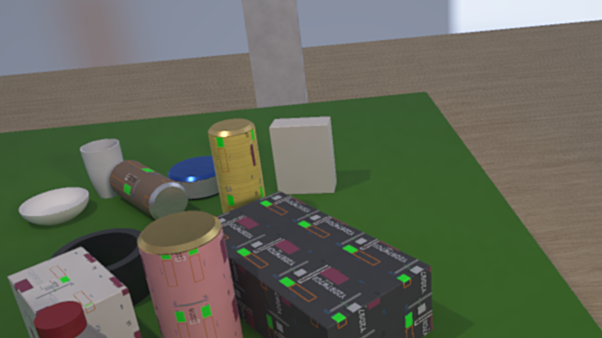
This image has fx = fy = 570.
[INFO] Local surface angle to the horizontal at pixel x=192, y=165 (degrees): 0
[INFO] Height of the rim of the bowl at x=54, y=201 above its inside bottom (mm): 19
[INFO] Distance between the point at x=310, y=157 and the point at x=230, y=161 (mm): 143
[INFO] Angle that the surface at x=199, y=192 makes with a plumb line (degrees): 1
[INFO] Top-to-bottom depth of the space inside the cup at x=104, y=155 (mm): 71
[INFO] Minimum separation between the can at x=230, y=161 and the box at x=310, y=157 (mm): 65
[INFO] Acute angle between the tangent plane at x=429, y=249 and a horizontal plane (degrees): 0
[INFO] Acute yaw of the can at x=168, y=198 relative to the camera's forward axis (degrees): 36
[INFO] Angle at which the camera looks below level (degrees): 23
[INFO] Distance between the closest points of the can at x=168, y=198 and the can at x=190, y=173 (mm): 7
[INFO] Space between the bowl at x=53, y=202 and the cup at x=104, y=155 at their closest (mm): 16
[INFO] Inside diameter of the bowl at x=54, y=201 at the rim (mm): 84
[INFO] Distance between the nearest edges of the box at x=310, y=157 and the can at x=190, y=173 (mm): 77
